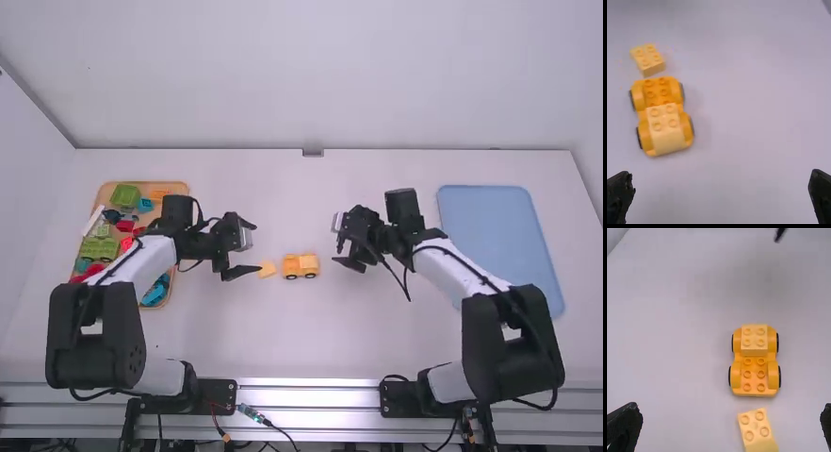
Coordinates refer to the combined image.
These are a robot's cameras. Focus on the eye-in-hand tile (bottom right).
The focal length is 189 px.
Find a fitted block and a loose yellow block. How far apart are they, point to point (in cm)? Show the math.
Fitted block: at (754, 340), depth ≈ 22.8 cm
Loose yellow block: at (758, 433), depth ≈ 19.2 cm
Gap across the image ≈ 9.6 cm
Depth gap = 22.8 - 19.2 = 3.6 cm
Straight-line distance = √(gap across the image² + depth gap²) = √(9.6² + 3.6²) = 10.3 cm
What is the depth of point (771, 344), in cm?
23.2
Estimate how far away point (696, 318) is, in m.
0.313
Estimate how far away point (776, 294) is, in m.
0.314
